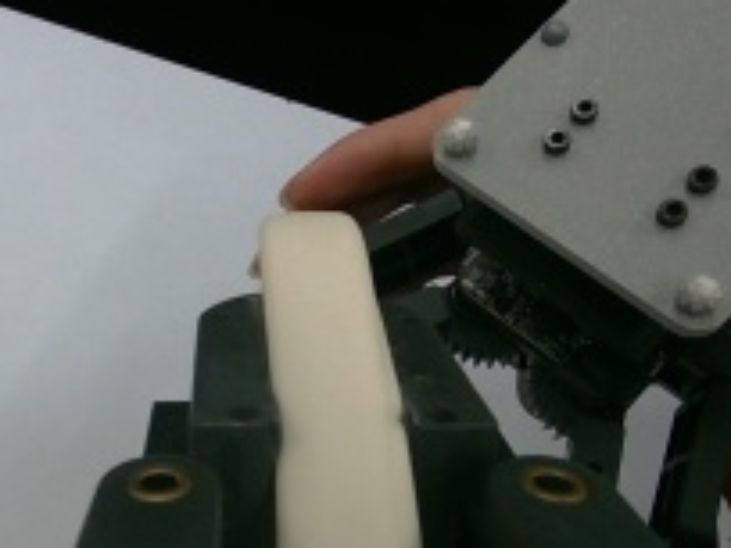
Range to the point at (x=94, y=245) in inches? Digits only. 14.0
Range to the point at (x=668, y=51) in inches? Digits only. 5.9
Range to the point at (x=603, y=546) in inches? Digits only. 2.6
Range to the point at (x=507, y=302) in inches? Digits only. 7.4
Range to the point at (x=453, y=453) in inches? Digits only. 3.2
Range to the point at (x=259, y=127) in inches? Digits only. 17.5
